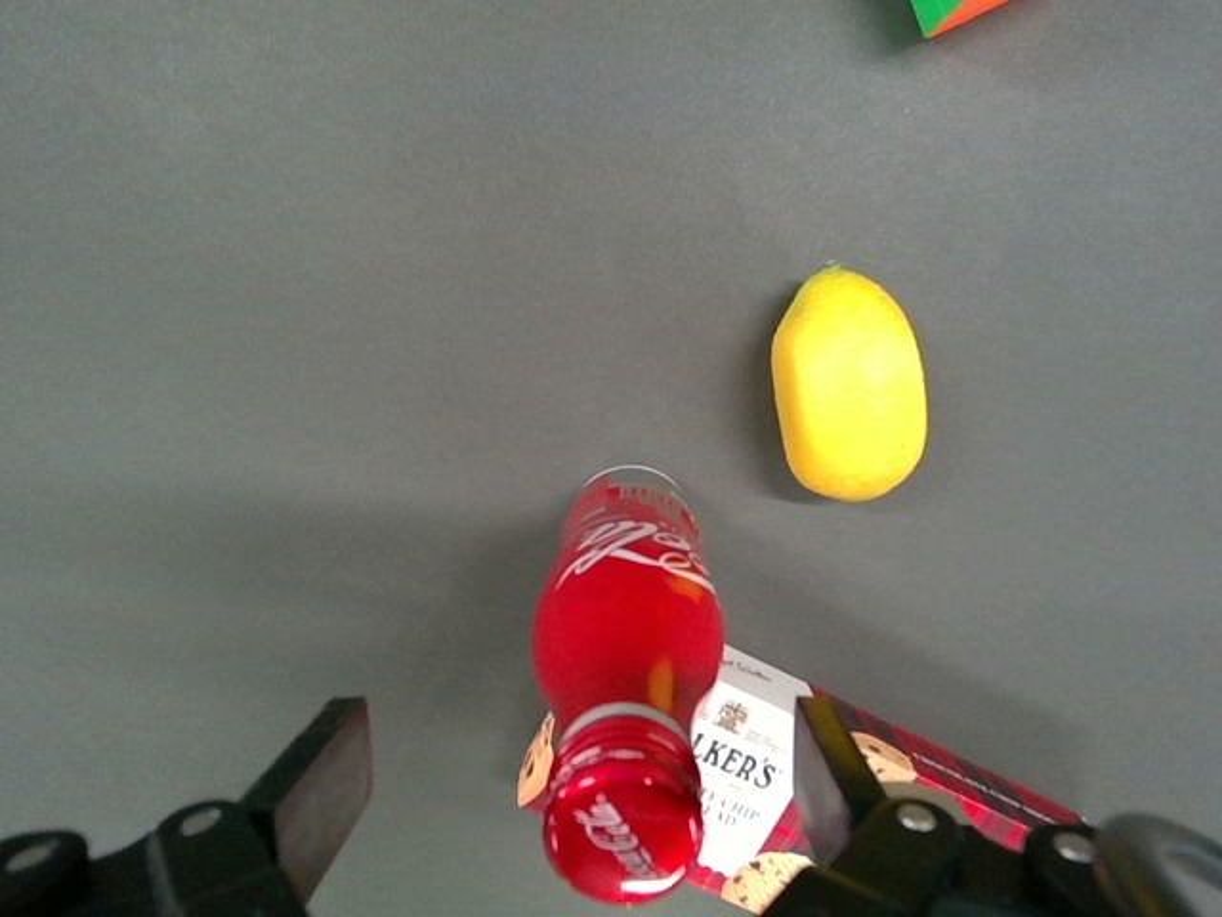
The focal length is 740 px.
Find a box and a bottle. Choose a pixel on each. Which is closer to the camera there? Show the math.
Box: at (757, 845), depth ≈ 28.6 cm
Bottle: at (631, 639), depth ≈ 16.2 cm
Comparison: 16.2 < 28.6
Closer to the camera: bottle
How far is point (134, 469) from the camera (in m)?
0.293
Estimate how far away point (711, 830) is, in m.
0.285
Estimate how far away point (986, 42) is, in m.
0.269
